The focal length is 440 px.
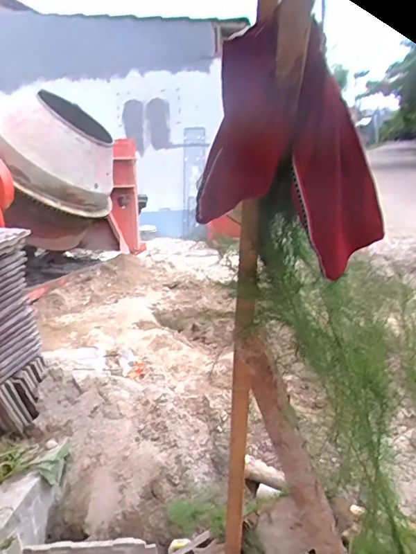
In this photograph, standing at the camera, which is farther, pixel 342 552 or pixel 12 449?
pixel 12 449

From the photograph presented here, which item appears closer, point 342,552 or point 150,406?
point 342,552

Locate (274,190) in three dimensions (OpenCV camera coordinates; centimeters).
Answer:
(11.5, -15.0, 76.6)

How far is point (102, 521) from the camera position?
1.406 metres

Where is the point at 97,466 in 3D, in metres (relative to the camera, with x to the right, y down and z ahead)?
(-0.382, 0.655, 1.527)

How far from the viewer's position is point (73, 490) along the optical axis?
1.515m

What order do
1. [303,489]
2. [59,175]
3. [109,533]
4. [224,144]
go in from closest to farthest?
[224,144]
[303,489]
[109,533]
[59,175]

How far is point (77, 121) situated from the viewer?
2.430 metres

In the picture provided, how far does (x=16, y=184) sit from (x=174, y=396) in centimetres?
141.1

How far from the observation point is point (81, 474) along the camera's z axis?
60.16 inches

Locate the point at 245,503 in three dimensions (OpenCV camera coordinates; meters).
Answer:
(0.095, 0.570, 1.109)

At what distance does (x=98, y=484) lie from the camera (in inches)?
58.58

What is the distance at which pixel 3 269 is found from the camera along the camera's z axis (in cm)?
151.9

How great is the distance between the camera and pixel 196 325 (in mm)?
2479

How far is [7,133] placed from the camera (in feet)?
7.635

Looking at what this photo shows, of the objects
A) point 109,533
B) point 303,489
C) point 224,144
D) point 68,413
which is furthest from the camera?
point 68,413

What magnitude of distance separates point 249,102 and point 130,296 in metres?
2.207

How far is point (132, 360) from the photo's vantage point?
72.06 inches

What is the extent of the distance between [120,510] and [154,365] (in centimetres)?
56.5

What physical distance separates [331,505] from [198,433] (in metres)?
0.588

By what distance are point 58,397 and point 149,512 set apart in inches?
22.27

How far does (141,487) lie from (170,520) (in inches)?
5.54

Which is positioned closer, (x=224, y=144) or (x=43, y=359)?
(x=224, y=144)
